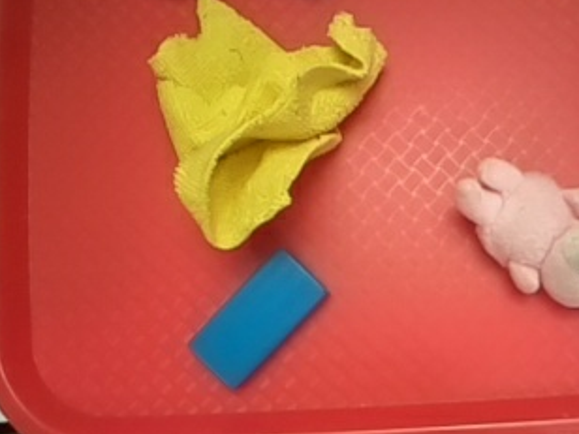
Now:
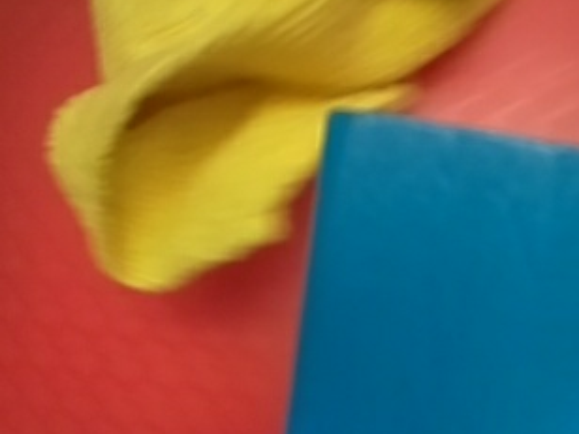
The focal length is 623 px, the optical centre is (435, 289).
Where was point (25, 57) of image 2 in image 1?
[123, 149]
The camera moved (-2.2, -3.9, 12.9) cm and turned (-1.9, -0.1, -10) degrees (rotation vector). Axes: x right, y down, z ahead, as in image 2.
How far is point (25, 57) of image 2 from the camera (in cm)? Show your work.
Same point in image 1: (123, 149)
Lens distortion: too large to triangulate
Depth by eye ~ 16.5 cm
